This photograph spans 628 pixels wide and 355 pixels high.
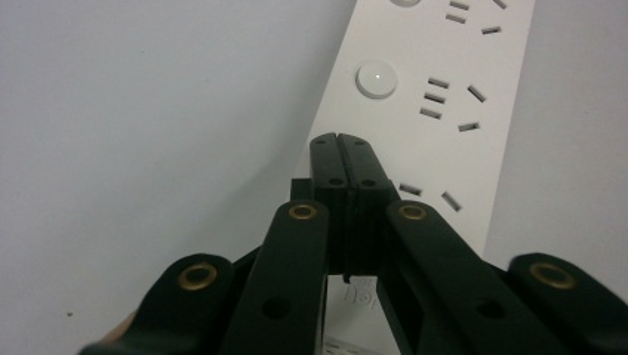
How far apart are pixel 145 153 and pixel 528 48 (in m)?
0.19

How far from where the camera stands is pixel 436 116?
0.12 metres

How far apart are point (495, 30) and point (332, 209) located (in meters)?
0.11

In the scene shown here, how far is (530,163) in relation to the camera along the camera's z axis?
14.5cm

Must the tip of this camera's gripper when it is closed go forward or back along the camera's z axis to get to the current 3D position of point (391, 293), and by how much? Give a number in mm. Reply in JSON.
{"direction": "back", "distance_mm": 36}

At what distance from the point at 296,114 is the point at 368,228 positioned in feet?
0.27

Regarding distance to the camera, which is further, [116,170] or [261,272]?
[116,170]

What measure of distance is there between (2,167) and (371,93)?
0.538ft

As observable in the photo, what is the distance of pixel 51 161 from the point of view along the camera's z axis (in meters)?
0.14

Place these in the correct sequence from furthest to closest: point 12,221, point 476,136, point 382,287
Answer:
1. point 12,221
2. point 476,136
3. point 382,287

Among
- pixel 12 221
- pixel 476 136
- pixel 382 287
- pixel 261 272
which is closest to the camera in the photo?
pixel 261 272

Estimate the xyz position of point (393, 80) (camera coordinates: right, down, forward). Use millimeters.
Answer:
(29, -36, 119)

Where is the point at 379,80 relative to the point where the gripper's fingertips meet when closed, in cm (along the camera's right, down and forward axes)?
(1.4, -3.8, 0.7)

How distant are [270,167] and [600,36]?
0.18 m

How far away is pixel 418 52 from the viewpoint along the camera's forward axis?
0.406ft

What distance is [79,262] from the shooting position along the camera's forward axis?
0.13m

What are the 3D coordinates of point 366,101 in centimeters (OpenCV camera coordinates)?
(1.9, -2.8, 11.8)

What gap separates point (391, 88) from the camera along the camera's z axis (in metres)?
0.12

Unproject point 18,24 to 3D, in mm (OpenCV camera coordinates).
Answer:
(-148, -77, 161)

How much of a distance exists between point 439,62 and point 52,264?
6.93 inches

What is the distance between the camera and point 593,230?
5.41 inches

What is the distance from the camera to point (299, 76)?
155 mm

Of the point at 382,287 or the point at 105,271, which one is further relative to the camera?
the point at 105,271

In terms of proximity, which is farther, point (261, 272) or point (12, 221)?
point (12, 221)

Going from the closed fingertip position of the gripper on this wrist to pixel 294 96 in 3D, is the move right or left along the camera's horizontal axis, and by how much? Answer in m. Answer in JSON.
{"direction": "left", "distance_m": 0.019}

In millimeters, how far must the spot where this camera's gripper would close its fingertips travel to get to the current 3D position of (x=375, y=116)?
27

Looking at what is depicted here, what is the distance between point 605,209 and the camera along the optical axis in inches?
5.50
